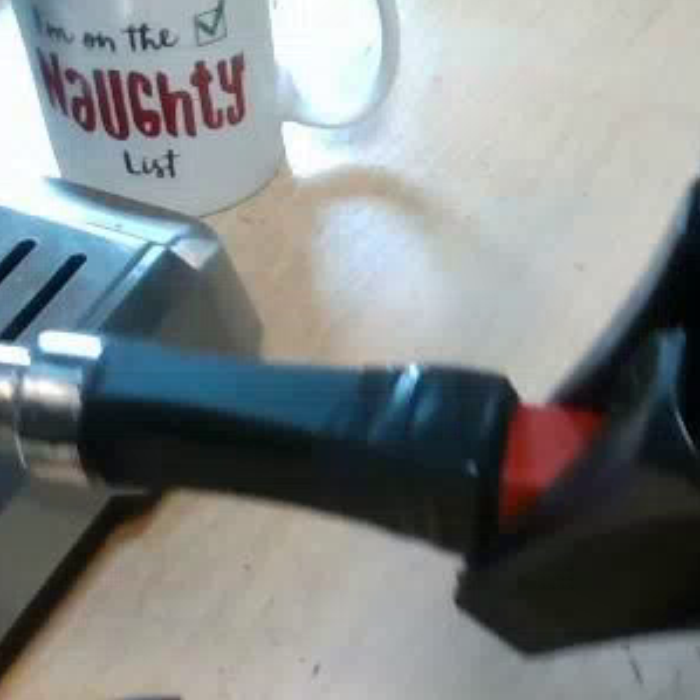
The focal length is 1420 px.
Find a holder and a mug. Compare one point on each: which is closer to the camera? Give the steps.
Holder: pixel (256, 429), depth ≈ 23.1 cm
Mug: pixel (151, 43), depth ≈ 44.0 cm
Compare the depths: 23.1 < 44.0
Closer to the camera: holder
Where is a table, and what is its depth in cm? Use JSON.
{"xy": [490, 183], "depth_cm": 51.4}
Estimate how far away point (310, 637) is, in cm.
38.1
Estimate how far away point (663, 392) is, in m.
0.193
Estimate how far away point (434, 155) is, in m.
0.524
